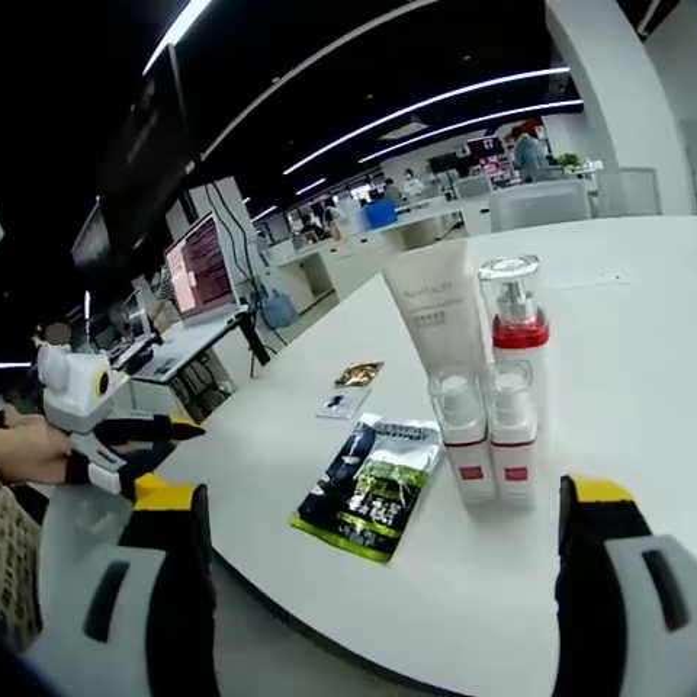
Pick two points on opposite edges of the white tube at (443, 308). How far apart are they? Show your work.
True size ≈ 4.9 cm
Endpoints: (404, 318), (477, 301)
Apparent size = √((477 - 404)² + (318 - 301)²) = 75 px
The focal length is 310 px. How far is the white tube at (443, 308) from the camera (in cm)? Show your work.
Depth = focal length · true size / apparent size = 310 · 4.9 / 75 = 20.3 cm
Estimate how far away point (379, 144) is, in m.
4.699
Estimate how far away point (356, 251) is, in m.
2.761
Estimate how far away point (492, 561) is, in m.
0.163
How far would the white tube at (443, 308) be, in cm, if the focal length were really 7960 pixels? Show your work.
Depth = focal length · true size / apparent size = 7960 · 4.9 / 75 = 520.1 cm
